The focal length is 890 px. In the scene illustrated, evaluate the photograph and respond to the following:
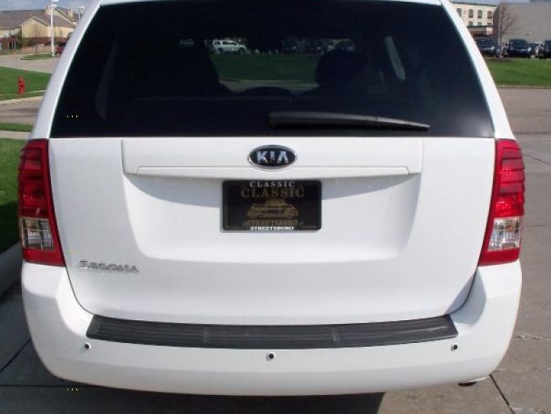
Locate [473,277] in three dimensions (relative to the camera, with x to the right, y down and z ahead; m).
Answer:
(0.77, 0.28, 3.49)

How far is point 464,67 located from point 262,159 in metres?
0.93

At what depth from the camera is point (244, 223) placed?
337cm

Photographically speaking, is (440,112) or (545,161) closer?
(440,112)

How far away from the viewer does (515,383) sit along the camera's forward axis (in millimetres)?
4665

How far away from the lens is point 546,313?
5.81 m

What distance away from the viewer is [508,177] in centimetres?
350

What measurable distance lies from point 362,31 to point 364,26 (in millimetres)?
74

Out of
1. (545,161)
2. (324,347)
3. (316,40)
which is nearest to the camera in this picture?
(324,347)

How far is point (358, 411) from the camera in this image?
14.1 feet

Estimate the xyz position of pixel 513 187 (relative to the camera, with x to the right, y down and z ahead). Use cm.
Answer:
(93, -8, 351)

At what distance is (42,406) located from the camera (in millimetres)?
4293

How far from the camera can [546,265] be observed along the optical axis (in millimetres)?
7012

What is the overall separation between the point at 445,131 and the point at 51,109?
1.54 m

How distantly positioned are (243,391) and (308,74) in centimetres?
168

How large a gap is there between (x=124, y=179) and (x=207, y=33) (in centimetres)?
78

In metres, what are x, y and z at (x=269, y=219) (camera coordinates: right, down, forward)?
(-0.02, 0.05, 3.37)

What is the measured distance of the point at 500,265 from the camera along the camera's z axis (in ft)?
11.6

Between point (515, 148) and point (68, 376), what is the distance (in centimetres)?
198

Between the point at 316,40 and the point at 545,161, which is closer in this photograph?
the point at 316,40

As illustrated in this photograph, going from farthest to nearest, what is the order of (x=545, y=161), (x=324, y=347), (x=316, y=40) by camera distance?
(x=545, y=161) > (x=316, y=40) > (x=324, y=347)

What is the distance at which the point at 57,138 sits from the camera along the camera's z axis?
341cm
